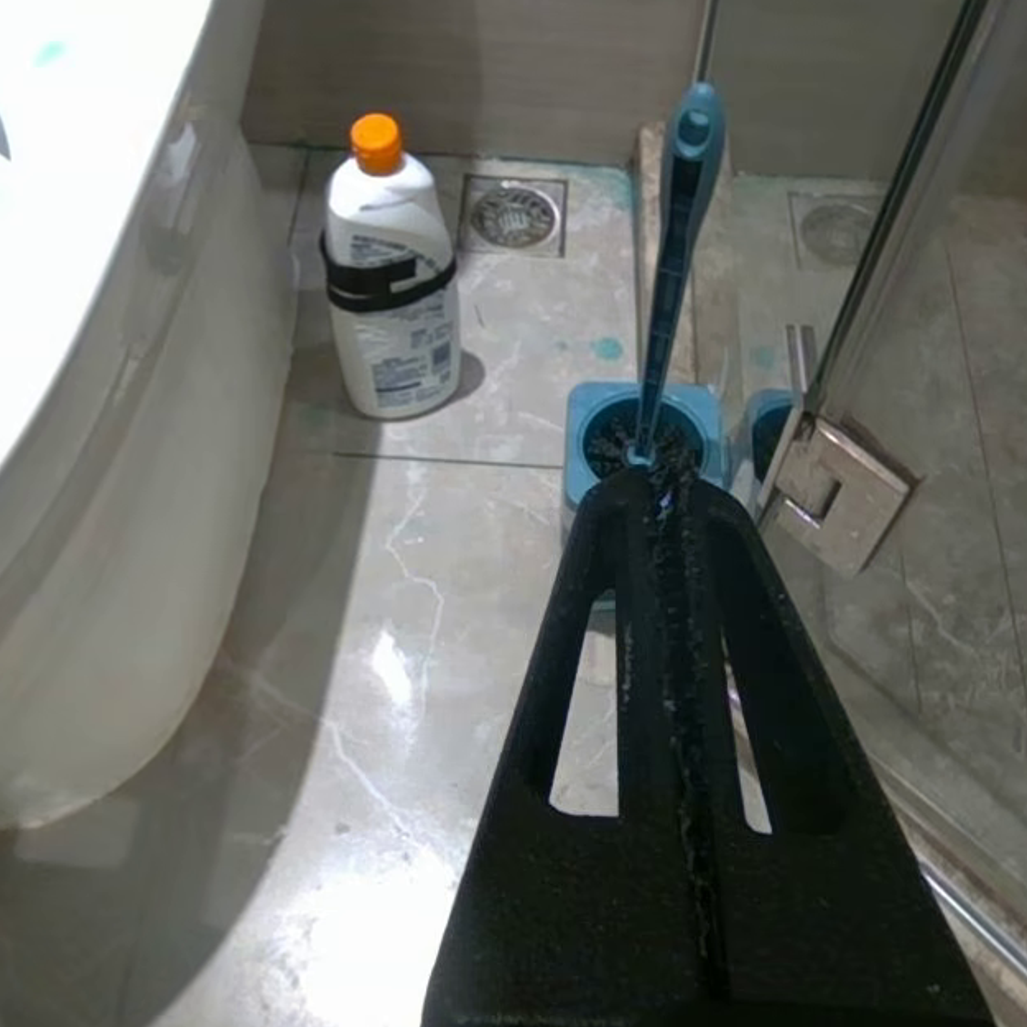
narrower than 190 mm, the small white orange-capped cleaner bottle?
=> yes
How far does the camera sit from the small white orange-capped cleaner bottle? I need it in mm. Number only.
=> 716
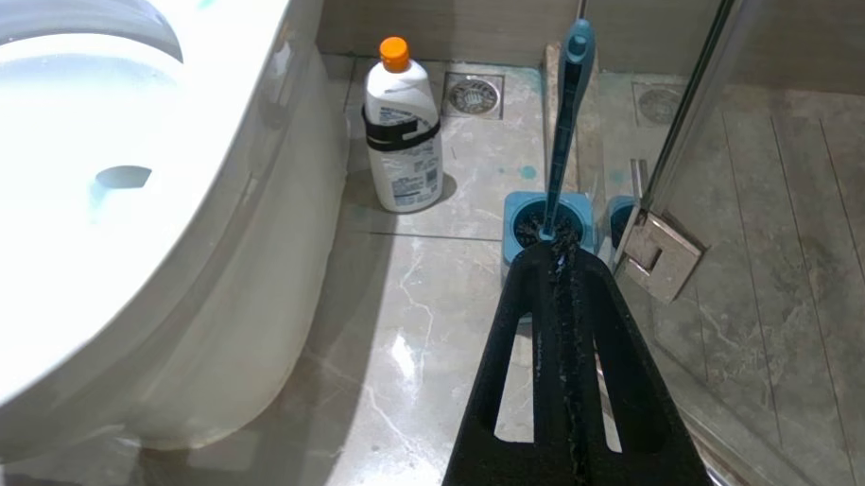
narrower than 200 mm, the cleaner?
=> yes
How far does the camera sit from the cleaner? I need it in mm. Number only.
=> 703
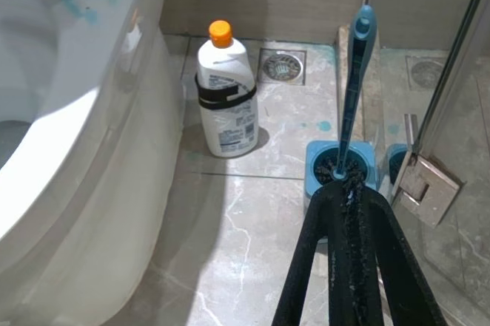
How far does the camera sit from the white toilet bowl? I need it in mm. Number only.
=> 386
